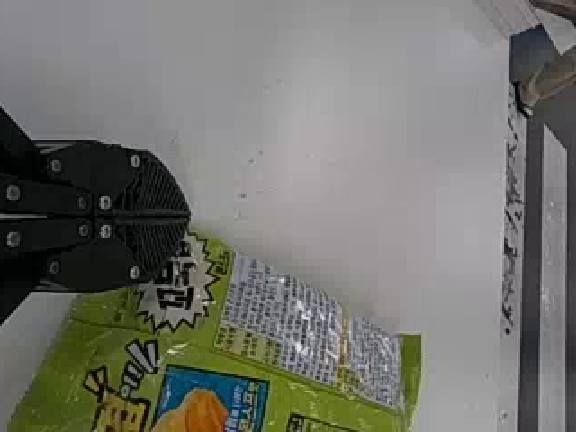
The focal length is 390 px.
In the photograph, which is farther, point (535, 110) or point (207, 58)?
point (535, 110)

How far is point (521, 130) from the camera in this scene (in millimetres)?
2550

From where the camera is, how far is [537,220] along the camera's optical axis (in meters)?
2.631

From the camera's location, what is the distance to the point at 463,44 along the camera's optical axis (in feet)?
1.511

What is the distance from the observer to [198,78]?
24.8 cm

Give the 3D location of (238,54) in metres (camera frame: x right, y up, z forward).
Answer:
(-0.033, 0.109, 0.265)

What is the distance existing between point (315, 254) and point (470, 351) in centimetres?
24.9

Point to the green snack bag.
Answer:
(278, 359)

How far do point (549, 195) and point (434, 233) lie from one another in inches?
119.90

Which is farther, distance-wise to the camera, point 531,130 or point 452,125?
point 531,130

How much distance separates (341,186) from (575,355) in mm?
3638

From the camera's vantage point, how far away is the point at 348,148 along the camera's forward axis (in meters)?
0.319

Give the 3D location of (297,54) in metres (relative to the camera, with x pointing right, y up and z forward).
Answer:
(0.008, 0.122, 0.294)

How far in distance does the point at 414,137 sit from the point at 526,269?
253.9 cm

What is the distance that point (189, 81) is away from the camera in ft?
0.803

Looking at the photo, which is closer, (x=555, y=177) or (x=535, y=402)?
(x=535, y=402)

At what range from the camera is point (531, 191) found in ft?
8.538

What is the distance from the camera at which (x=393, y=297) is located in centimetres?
34.2
